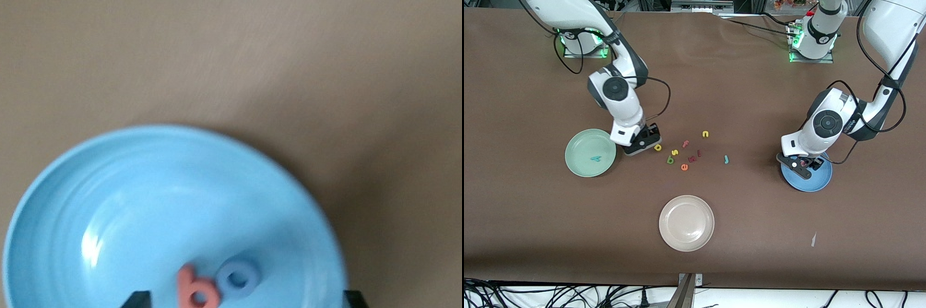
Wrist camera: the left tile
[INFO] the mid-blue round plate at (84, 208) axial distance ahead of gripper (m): 0.050
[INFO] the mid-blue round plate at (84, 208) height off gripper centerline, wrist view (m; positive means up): 0.033
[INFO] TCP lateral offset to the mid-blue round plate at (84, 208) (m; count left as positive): 0.100
